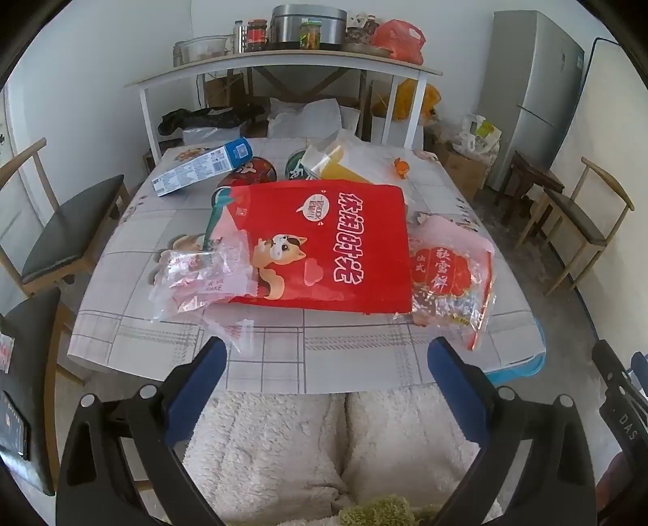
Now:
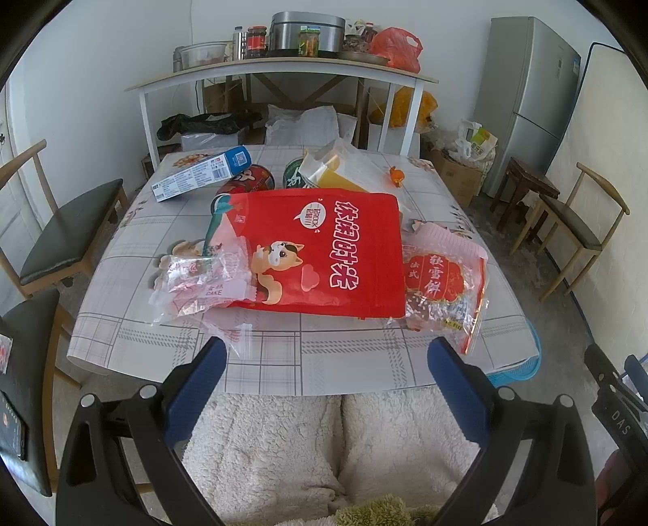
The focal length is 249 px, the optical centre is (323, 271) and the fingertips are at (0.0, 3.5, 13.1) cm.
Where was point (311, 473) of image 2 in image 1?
[314, 472]
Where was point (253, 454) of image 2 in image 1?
[254, 453]
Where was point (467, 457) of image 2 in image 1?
[472, 456]
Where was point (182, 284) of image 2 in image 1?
[183, 280]
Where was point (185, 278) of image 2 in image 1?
[185, 274]
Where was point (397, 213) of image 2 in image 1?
[402, 205]
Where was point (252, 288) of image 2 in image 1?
[253, 283]
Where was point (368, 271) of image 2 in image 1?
[373, 265]
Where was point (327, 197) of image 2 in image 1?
[330, 188]
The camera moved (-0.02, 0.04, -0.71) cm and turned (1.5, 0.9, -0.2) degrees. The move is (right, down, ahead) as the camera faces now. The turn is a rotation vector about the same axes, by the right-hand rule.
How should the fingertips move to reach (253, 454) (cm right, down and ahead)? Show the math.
Same point in image 1: (254, 453)
Lens distortion: too large to triangulate
Depth by eye ≈ 16.5 cm
Right of the camera ≈ -6.1 cm
Down from the camera ≈ 15.8 cm
From the fingertips = (right, down, depth) - fingertips = (-6.1, 15.8, 16.5) - (0.0, 3.5, 13.1) = (-6.1, 12.3, 3.4) cm
Between the fingers? no
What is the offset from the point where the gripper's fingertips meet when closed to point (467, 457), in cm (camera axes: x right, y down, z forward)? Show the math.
Same point in image 1: (472, 456)
Lens distortion: too large to triangulate
Depth by eye ≈ 15.4 cm
Right of the camera ≈ 13.6 cm
Down from the camera ≈ 17.5 cm
From the fingertips = (right, down, depth) - fingertips = (13.6, 17.5, 15.4) - (0.0, 3.5, 13.1) = (13.6, 14.0, 2.3) cm
Between the fingers? no
